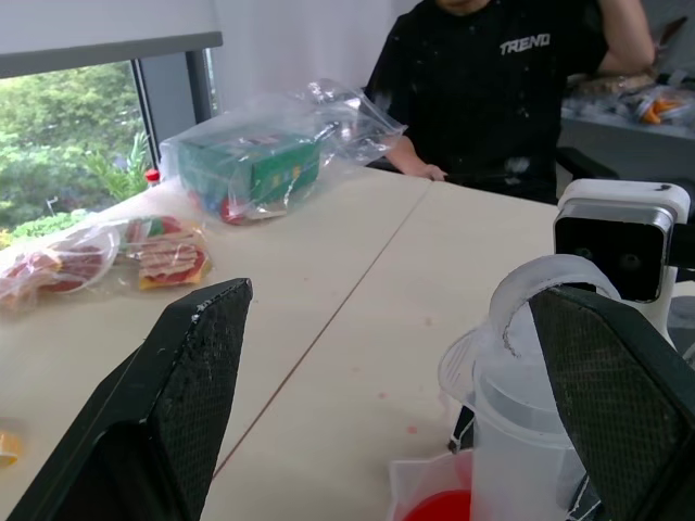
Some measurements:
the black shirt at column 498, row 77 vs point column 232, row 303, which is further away I think the black shirt at column 498, row 77.
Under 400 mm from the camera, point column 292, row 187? No
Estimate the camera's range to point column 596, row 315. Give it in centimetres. Around 7.6 cm.
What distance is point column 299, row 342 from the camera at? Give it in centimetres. Estimated at 40.3 cm.
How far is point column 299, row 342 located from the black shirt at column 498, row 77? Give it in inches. Roughly 31.0 in in a straight line.
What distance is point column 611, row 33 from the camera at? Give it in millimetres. It's 870 mm away.
